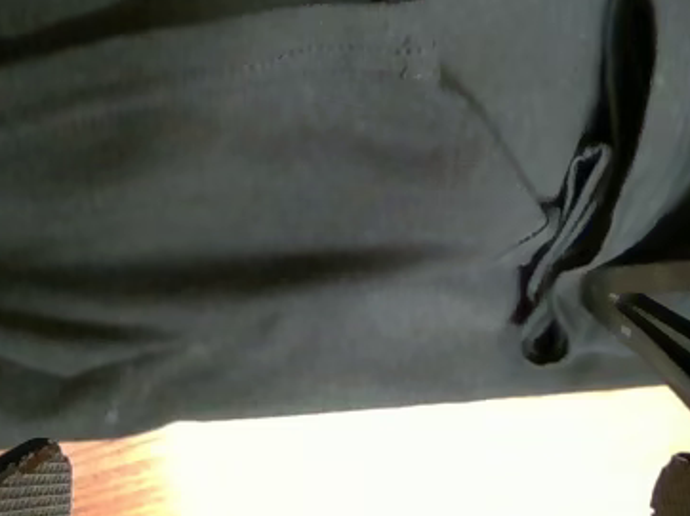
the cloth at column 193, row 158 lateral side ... left
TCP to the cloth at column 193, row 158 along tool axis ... 8.8 cm
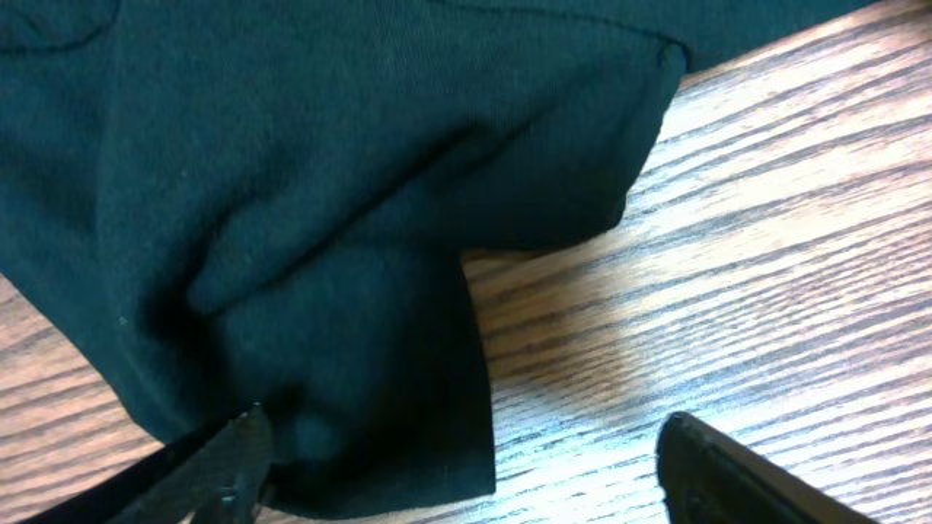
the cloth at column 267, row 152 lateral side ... left
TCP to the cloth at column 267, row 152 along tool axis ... 1.8 cm
